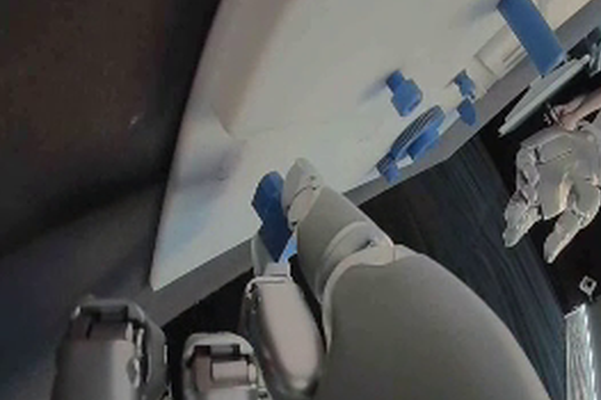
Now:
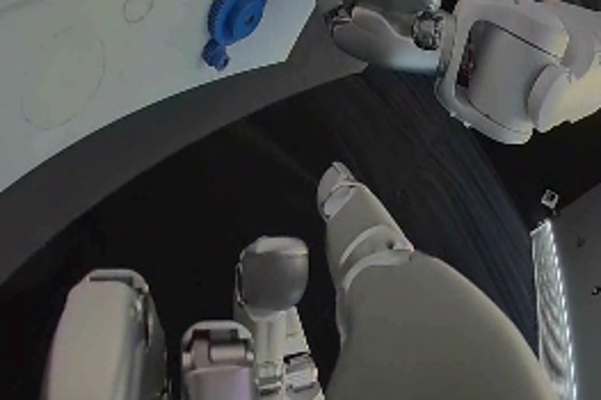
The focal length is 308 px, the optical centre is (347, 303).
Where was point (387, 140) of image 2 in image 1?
[448, 217]
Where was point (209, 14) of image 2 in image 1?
[398, 137]
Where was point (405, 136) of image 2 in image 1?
[463, 213]
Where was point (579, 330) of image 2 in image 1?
out of view
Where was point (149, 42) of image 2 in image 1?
[356, 156]
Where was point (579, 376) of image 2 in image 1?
out of view
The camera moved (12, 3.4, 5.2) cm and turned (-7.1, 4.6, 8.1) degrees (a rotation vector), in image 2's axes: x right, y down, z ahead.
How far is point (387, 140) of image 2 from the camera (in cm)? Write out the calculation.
Match in image 1: (448, 217)
Lens distortion: too large to triangulate
Depth ≈ 126.6 cm
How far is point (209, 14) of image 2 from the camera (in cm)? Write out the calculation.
Match in image 1: (398, 137)
Lens distortion: too large to triangulate
Depth ≈ 19.7 cm
